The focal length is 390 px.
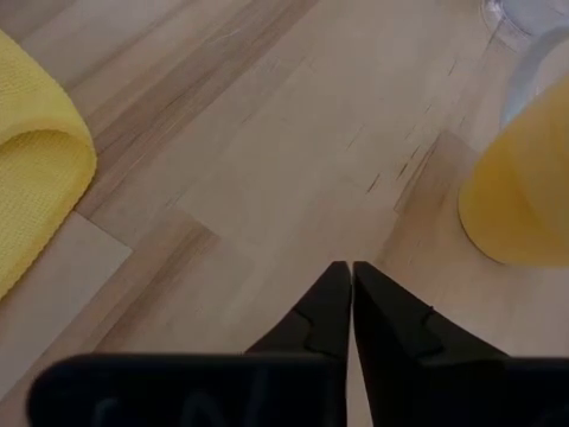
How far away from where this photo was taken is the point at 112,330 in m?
0.149

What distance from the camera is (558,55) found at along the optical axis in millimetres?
289

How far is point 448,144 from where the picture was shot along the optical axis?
226mm

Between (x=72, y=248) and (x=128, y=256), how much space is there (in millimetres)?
20

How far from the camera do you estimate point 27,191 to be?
0.501 feet

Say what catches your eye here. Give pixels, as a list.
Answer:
- white handle (536, 62)

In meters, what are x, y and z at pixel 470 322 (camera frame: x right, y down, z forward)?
(0.095, 0.055, 0.187)

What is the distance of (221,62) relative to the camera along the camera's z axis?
205 mm

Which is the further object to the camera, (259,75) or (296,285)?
(259,75)

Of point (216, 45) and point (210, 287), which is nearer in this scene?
point (210, 287)

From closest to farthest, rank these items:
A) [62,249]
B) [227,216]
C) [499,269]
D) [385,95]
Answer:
[62,249], [227,216], [499,269], [385,95]

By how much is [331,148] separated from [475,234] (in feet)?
0.294

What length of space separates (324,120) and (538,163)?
0.107 m

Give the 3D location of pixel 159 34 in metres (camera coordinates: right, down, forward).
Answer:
(-0.063, -0.091, 0.202)

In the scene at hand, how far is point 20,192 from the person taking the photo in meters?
0.152

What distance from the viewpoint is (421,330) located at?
0.065 metres

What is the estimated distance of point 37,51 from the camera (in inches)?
7.17

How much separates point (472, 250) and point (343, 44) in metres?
0.144
